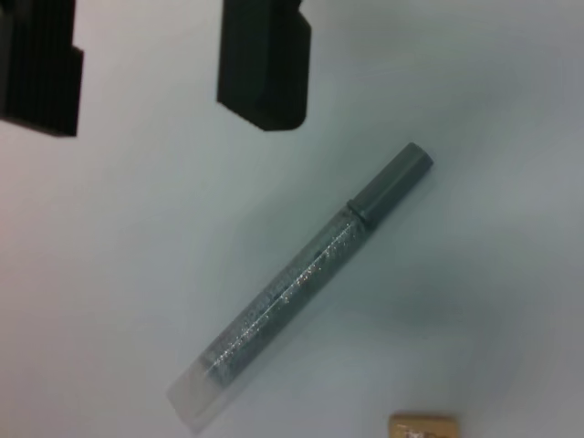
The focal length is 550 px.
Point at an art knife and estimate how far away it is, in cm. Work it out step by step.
Pixel: (300, 286)
Endpoints: (178, 412), (421, 147)
Apparent span = sqrt((421 - 178)^2 + (412 - 147)^2) = 360 px
Real span ≈ 13.3 cm
Distance from the camera = focal length * real span / apparent span = 550 * 13.3 / 360 = 20.3 cm
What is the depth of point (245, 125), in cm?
22.2
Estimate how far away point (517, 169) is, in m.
0.20
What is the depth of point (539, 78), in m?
0.20
